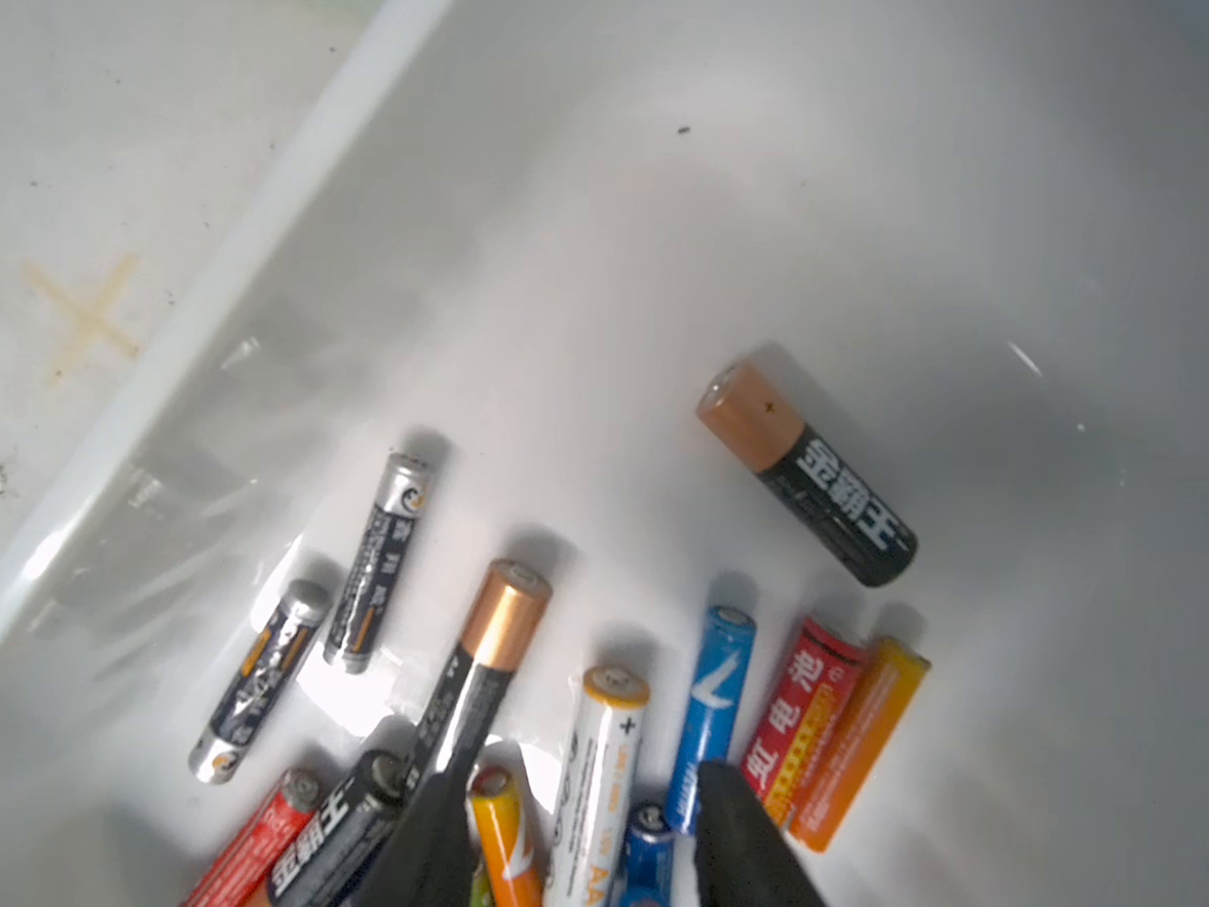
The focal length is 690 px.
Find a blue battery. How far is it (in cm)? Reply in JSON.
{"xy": [730, 629], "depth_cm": 14.3}
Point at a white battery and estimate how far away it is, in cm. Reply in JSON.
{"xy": [606, 731], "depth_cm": 14.3}
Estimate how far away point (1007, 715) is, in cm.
15.1
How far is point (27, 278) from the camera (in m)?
0.148
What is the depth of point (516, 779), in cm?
15.1
